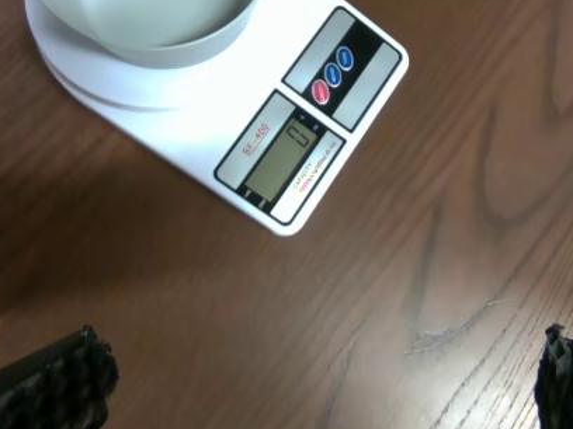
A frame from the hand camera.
From the camera, how far is the display at (288,157) in cm? Roughly is fine. 28cm.
need distance the display at (288,157) to the scale at (180,117)
Answer in cm. Roughly is fine. 7cm.
Give the depth of the spot at pixel (0,41) relative to the camera. Answer in cm. Roughly is fine. 30cm.
Need depth of the scale at (180,117) from the camera. Answer in cm. Roughly is fine. 28cm.
At what distance from the camera does the spot at pixel (447,325) appear in cm? Roughly is fine. 29cm.
